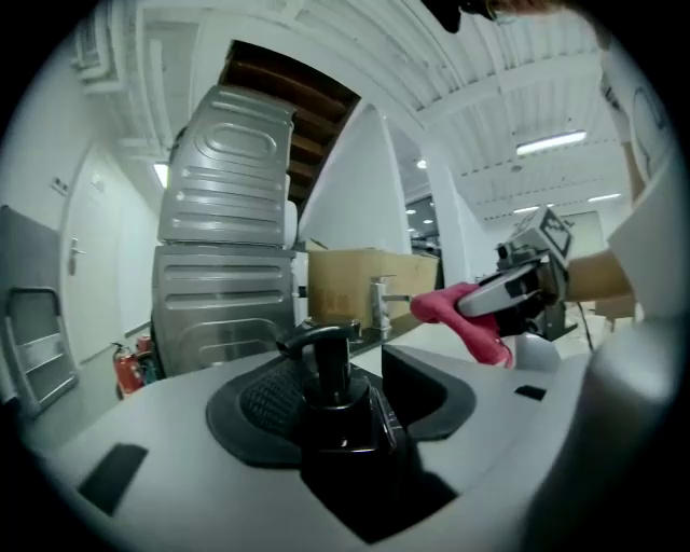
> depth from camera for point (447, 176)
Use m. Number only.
1.500
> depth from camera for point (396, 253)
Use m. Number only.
0.611
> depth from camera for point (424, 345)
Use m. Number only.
0.383
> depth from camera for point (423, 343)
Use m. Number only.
0.396
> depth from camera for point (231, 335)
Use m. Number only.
0.478
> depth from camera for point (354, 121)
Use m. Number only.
1.404
